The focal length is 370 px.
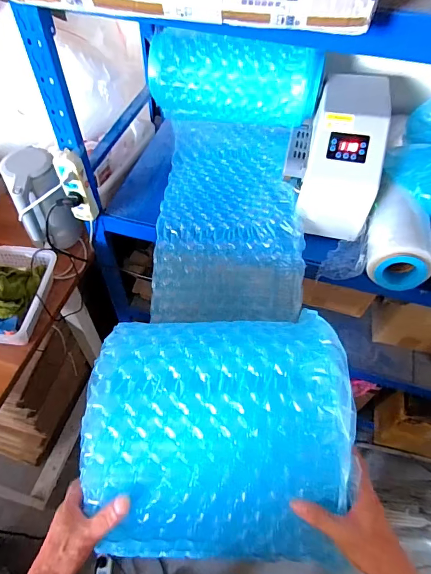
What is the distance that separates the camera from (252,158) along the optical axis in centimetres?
100.4

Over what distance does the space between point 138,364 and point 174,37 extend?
0.78 metres

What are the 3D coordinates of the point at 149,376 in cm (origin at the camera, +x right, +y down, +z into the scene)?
(-9.3, 12.7, 51.3)

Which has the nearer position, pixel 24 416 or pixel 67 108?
pixel 67 108

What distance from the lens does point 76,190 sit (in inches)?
33.08

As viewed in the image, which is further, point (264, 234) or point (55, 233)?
point (55, 233)

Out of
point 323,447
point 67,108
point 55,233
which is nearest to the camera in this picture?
point 323,447

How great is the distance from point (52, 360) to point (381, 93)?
1160 mm

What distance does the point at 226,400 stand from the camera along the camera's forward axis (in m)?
0.48

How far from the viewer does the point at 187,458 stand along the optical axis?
458 mm

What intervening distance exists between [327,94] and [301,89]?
6.2 centimetres

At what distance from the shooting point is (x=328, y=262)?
865 mm

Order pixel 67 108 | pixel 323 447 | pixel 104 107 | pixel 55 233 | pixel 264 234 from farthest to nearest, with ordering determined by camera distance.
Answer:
pixel 104 107
pixel 55 233
pixel 264 234
pixel 67 108
pixel 323 447

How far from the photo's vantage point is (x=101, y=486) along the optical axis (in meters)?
0.46

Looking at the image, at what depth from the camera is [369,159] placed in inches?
31.52

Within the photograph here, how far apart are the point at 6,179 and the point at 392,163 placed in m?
0.91

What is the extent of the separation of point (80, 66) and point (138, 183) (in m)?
0.34

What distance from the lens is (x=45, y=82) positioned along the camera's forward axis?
709mm

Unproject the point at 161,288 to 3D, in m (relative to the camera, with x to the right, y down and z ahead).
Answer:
(-0.128, 0.004, 0.883)

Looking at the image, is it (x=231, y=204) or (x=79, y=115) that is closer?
(x=231, y=204)

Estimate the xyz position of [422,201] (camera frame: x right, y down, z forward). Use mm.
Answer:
(438, -180, 827)

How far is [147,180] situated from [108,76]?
0.33 m

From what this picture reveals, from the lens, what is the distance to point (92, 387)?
0.50 meters
